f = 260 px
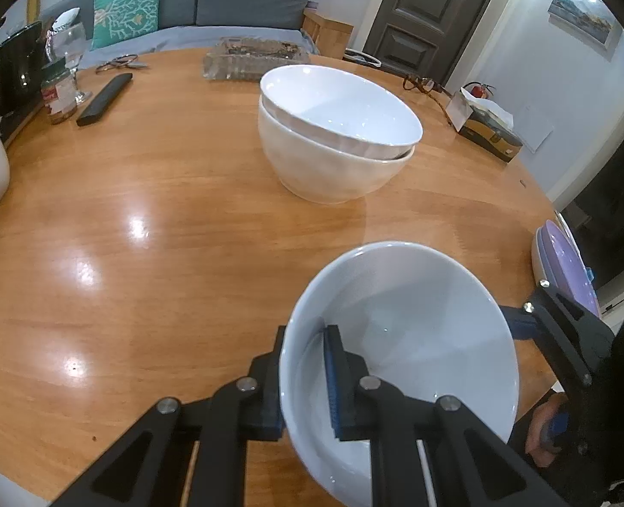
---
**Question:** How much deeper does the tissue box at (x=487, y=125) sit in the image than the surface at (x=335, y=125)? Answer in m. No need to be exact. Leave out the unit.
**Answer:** 0.15

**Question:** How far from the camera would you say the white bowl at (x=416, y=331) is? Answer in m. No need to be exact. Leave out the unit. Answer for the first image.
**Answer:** 0.14

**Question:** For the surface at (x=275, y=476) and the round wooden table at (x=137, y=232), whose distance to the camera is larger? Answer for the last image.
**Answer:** round wooden table at (x=137, y=232)

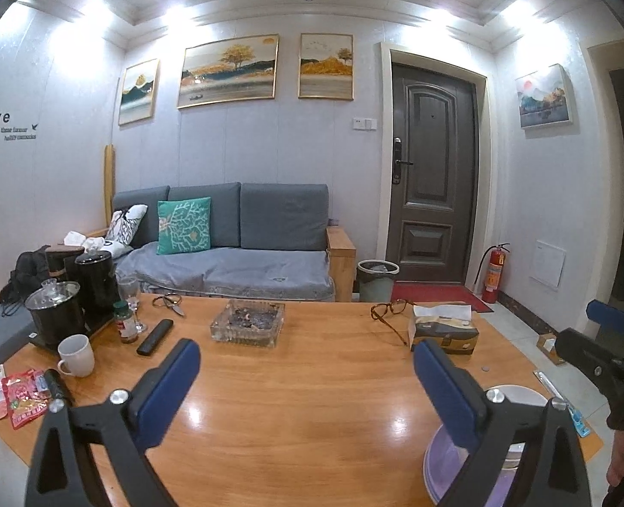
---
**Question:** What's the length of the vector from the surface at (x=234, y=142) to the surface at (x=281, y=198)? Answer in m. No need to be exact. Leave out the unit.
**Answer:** 0.58

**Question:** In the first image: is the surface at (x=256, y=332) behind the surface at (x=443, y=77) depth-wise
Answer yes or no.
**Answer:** No

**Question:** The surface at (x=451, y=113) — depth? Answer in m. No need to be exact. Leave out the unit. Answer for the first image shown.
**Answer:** 0.43

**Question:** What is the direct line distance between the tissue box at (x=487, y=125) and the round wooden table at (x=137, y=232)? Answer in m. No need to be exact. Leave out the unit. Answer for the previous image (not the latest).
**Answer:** 0.54

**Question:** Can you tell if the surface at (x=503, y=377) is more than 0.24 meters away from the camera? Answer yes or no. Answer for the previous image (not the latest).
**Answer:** No

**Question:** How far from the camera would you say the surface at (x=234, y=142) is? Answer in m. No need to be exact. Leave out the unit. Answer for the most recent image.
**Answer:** 1.75

